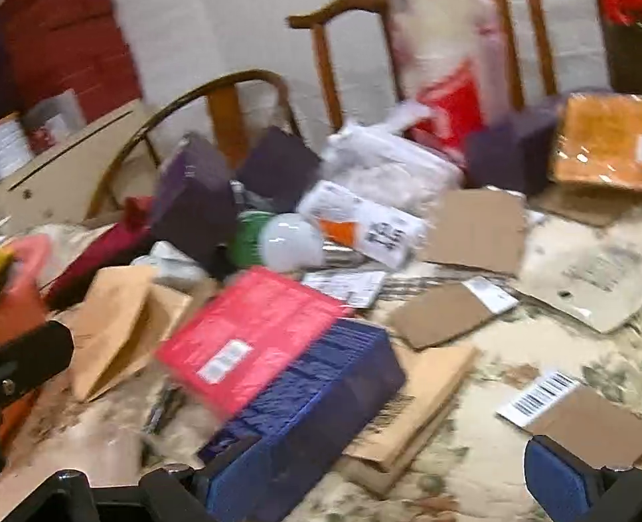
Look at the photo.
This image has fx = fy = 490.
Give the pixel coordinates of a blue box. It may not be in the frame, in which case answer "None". (312, 412)
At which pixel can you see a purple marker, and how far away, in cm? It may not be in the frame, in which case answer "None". None
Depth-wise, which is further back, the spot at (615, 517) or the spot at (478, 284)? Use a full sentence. Between the spot at (615, 517) and the spot at (478, 284), the greater distance from the camera belongs to the spot at (478, 284).
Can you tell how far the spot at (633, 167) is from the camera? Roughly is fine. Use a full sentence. From where the picture was taken, the spot at (633, 167) is about 30 centimetres away.
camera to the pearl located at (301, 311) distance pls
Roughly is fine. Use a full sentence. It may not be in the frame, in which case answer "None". None
